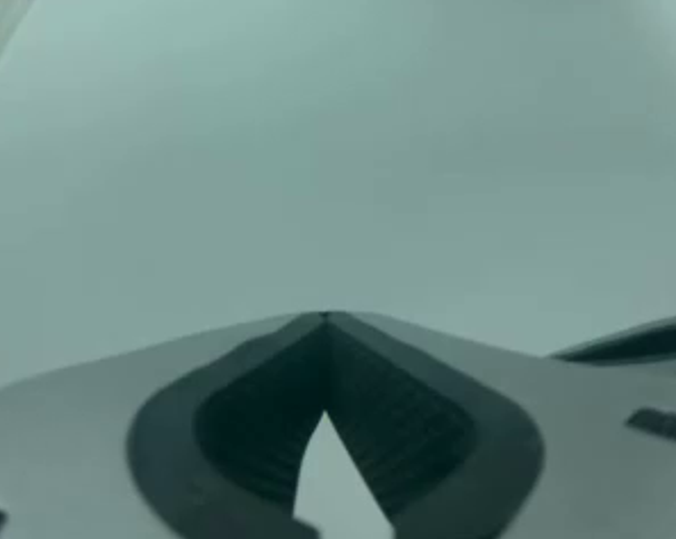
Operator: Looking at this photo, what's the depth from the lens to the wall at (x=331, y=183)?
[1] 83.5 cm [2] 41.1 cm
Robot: [2]
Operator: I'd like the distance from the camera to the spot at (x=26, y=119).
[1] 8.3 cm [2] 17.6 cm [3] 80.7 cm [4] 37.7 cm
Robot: [4]
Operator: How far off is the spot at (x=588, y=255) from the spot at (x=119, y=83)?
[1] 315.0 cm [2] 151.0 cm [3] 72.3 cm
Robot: [3]
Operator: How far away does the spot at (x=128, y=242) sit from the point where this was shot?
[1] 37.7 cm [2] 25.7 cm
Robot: [1]
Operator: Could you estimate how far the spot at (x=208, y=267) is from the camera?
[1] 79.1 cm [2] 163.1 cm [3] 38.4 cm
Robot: [3]
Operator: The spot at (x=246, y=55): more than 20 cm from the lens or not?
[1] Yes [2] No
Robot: [1]
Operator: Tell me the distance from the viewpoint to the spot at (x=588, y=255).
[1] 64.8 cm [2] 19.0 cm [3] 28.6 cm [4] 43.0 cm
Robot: [4]
